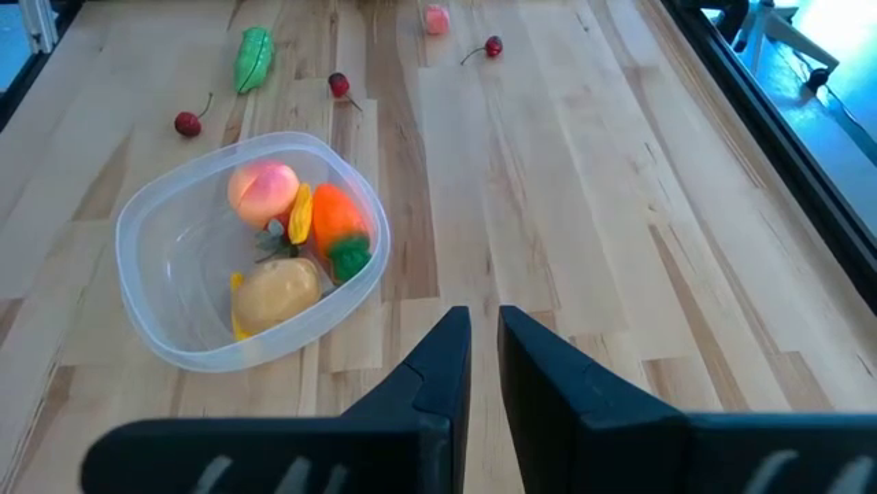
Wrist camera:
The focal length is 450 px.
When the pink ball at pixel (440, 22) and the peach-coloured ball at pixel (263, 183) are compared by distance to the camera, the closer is the peach-coloured ball.
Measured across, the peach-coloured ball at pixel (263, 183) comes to 5.2 cm.
